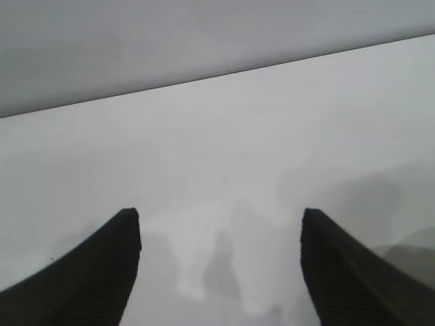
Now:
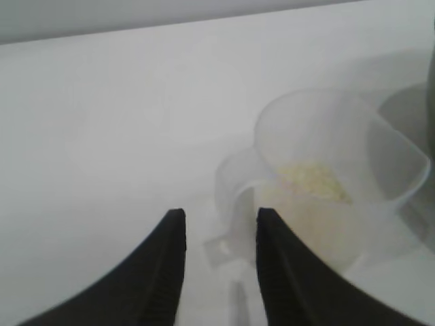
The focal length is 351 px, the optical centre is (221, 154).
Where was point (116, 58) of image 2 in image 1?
[38, 185]
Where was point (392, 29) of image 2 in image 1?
[385, 119]
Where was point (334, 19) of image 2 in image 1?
[320, 93]
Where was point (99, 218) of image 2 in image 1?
out of view
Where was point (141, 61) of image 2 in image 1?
[74, 193]
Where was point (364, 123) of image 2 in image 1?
hidden
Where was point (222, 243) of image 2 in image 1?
out of view
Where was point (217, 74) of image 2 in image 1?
[175, 219]
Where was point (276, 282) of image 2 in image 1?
on the gripper
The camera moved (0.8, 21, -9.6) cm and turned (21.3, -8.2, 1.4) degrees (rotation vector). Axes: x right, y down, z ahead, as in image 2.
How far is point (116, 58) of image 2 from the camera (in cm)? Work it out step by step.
Match in image 1: (38, 185)
Lens distortion: small
Corrected for the turn = (38, 185) rotated by (-21.3, 8.2, -1.4) degrees = (85, 325)
Disparity in y = 325 − 58 = 267 px
Pixels from centre = 325 − 154 = 171 px
Depth = (focal length × move down − pixels from centre × move ahead) ÷ disparity = (351 × 21 − 171 × (-9.6)) ÷ 267 = (7371 − (-1641.6)) ÷ 267 = 9012.6 ÷ 267 = 33.8 cm
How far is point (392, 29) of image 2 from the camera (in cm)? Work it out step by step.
Match in image 1: (385, 119)
Lens distortion: small
Corrected for the turn = (385, 119) rotated by (-21.3, 8.2, -1.4) degrees = (459, 250)
Disparity in y = 250 − 29 = 221 px
Pixels from centre = 250 − 154 = 96 px
Depth = (focal length × move down − pixels from centre × move ahead) ÷ disparity = (351 × 21 − 96 × (-9.6)) ÷ 221 = (7371 − (-921.6)) ÷ 221 = 8292.6 ÷ 221 = 37.5 cm
